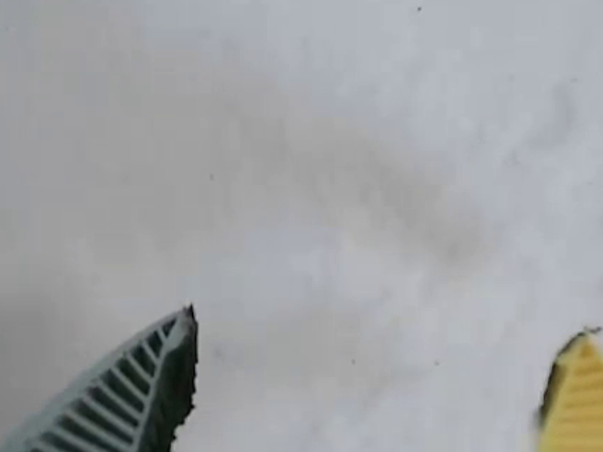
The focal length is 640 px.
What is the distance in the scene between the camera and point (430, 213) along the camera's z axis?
159 mm

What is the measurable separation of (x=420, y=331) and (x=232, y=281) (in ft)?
0.16

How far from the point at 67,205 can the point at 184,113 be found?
0.04 m

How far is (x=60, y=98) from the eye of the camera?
0.16 meters

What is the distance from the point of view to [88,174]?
158mm

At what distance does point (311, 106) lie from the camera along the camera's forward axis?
0.16 meters

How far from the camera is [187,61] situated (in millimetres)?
158

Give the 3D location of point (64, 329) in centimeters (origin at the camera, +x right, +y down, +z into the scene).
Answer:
(-6.0, 2.6, 15.8)

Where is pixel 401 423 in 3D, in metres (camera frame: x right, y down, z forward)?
(0.024, 0.048, 0.158)

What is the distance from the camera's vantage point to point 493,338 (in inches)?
6.23

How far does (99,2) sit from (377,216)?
0.09 m

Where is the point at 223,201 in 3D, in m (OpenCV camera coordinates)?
(-0.019, -0.006, 0.158)

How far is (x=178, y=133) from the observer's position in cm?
15.8

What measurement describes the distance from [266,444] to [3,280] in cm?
7.8

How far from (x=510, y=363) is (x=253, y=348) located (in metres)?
0.06

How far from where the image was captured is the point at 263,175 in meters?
0.16

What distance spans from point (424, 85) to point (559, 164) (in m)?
0.04

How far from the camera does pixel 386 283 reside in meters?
0.16
